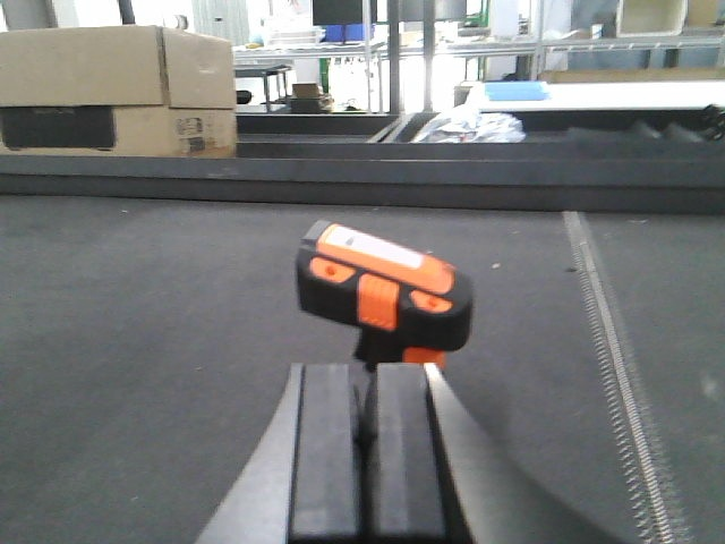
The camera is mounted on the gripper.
Of pixel x=442, y=338 and pixel x=83, y=64, the camera is closer to pixel x=442, y=338.
The z-distance from the camera to pixel x=214, y=151 is 117.5 centimetres.
The depth of pixel x=634, y=322 is 56.9 centimetres.
Between pixel x=120, y=247 and pixel x=386, y=512, the one that lies farther from the camera is pixel x=120, y=247.
Looking through the camera, pixel x=34, y=487 is about 40.7 centimetres away.
